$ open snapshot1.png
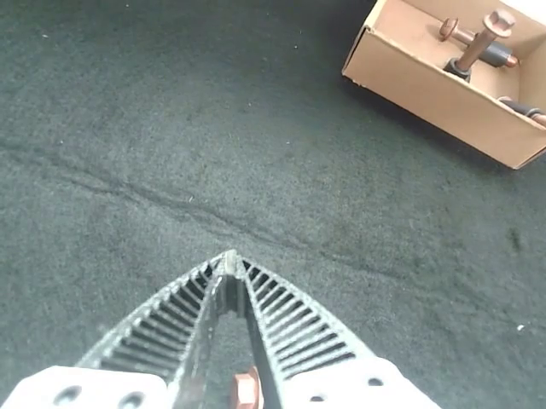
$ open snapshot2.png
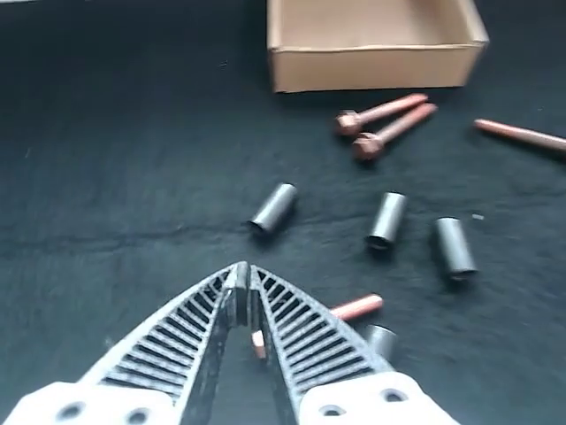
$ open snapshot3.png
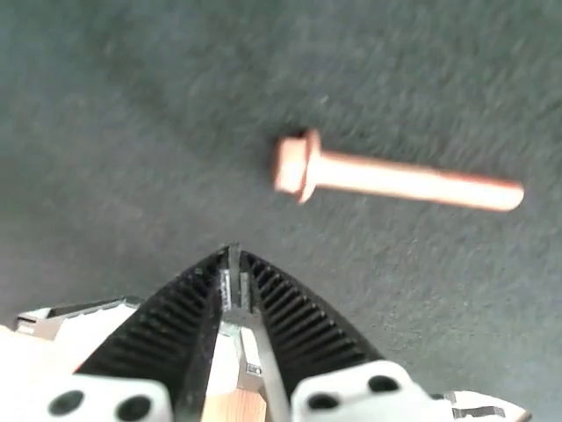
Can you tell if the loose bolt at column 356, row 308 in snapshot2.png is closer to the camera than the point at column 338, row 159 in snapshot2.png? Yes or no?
Yes
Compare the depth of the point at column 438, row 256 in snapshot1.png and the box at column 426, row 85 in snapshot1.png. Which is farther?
The box at column 426, row 85 in snapshot1.png
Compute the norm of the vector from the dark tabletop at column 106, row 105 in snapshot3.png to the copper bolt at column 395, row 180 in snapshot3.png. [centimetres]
Approximately 9 cm
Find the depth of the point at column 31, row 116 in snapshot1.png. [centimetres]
Approximately 29 cm
